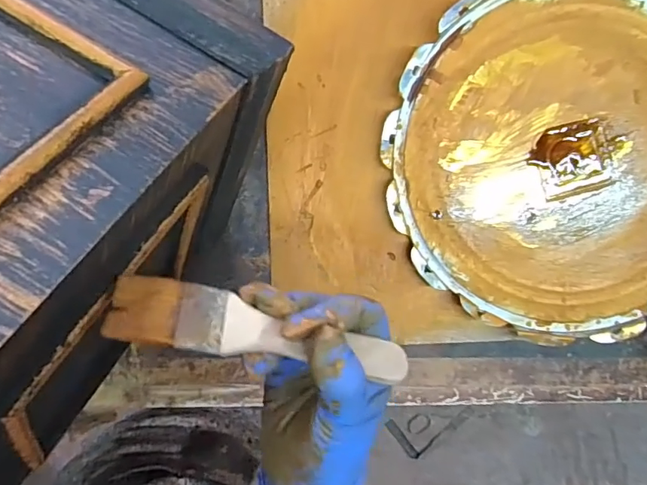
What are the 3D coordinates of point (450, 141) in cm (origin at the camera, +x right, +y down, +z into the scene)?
(10.8, -8.7, 41.8)

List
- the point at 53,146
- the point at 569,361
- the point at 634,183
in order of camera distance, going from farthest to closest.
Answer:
the point at 569,361 → the point at 634,183 → the point at 53,146

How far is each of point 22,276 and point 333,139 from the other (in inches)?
11.71

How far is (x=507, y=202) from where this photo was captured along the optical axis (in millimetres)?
420

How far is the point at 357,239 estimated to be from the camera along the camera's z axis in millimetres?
442

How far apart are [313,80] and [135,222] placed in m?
0.251

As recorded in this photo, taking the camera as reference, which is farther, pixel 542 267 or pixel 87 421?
pixel 87 421

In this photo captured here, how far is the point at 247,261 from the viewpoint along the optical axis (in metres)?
0.443

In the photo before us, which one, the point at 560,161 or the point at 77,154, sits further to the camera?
the point at 560,161

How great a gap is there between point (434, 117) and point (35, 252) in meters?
0.325

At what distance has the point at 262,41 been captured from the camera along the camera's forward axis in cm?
27.0

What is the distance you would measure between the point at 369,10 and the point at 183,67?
0.231 m

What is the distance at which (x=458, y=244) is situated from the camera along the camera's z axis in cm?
42.7

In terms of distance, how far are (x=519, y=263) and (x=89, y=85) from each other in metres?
0.350

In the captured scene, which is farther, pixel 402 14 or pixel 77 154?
pixel 402 14

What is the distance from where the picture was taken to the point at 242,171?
348mm

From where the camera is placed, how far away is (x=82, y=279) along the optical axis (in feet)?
0.660

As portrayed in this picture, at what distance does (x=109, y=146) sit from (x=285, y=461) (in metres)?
0.175

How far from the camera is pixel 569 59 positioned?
0.394m

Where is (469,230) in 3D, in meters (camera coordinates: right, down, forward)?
(0.127, -0.011, 0.426)

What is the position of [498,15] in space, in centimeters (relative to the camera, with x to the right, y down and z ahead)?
(14.5, -18.8, 40.0)

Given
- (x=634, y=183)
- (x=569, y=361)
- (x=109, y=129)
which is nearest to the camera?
(x=109, y=129)

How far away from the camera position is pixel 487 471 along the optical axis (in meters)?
1.209
